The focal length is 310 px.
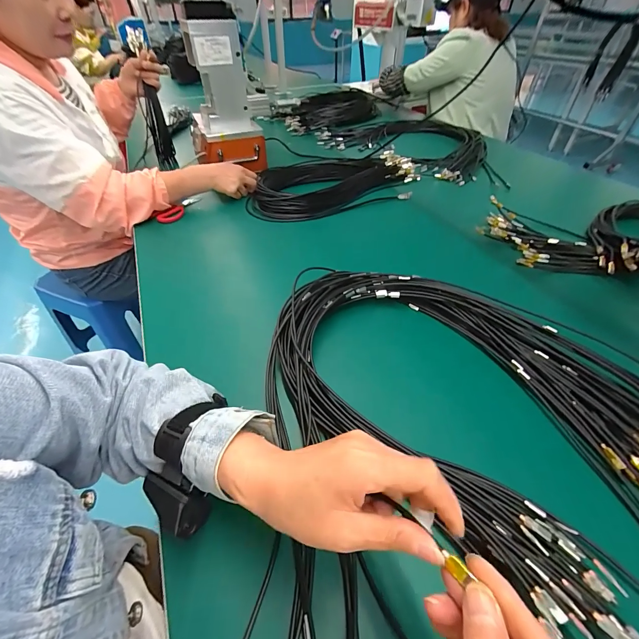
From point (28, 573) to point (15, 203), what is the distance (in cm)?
82.6

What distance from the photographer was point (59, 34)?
0.581 meters

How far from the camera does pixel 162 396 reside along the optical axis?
288mm

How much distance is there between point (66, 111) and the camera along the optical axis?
0.657 meters

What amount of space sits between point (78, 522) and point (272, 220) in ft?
2.072

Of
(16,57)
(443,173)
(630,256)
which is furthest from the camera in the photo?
(443,173)

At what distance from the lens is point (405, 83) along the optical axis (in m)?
1.459

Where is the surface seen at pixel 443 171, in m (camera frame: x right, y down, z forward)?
(0.351, -0.418, 0.882)

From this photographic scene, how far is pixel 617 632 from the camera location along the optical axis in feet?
0.716

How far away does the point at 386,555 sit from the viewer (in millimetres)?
265

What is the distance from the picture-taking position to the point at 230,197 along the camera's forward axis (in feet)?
2.575

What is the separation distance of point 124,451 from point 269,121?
1.452 metres

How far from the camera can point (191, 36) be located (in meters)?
0.715

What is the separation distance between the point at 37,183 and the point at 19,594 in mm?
722

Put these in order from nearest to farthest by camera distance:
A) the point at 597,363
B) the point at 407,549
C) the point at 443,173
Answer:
the point at 407,549
the point at 597,363
the point at 443,173

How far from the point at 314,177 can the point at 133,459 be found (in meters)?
0.811

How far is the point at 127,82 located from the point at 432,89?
1316 millimetres

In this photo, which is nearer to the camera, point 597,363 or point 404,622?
point 404,622

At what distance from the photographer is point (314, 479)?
7.34 inches

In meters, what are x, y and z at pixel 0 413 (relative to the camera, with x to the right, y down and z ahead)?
(-0.207, 0.061, 0.203)

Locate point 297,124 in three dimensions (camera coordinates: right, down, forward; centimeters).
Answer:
(-8.9, -77.6, 124.6)

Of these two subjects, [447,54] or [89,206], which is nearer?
[89,206]

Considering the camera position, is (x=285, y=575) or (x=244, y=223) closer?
(x=285, y=575)
